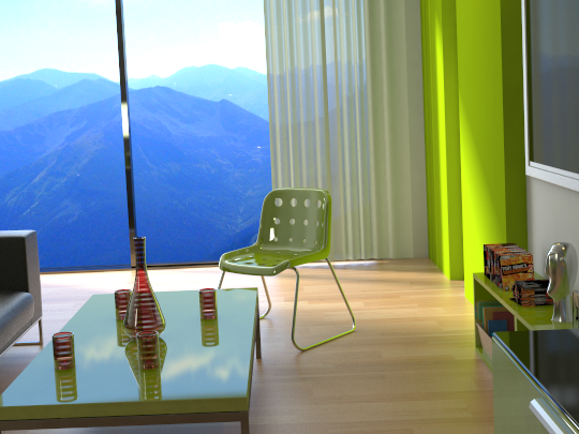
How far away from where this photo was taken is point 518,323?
3.79 meters

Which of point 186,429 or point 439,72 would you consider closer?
point 186,429

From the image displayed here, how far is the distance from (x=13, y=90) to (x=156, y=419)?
1053 cm

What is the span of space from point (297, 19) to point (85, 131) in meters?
6.84

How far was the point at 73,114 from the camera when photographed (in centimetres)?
1298

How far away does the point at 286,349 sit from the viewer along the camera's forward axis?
4.79 m

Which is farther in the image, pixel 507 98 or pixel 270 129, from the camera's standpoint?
pixel 270 129

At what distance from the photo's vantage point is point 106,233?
13275mm

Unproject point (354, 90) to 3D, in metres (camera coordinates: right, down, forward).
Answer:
(0.47, -0.93, 6.95)

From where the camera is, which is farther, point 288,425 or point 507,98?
point 507,98

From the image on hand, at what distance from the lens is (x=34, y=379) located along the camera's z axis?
324 cm

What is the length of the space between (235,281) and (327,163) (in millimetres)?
1131

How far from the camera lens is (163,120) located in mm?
13190

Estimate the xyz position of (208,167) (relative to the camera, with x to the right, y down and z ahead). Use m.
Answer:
(-1.14, -0.69, 13.32)

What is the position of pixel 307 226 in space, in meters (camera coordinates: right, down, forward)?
(0.09, 0.05, 5.16)

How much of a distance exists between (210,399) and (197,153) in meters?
10.5

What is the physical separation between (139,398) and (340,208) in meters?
4.15

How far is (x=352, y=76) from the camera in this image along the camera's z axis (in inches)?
273

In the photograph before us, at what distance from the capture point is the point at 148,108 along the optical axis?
1315 centimetres

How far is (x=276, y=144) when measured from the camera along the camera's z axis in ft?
22.9

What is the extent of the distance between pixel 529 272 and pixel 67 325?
2.00 metres

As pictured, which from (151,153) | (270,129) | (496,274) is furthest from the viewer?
(151,153)

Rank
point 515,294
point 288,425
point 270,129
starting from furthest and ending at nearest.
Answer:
point 270,129, point 515,294, point 288,425
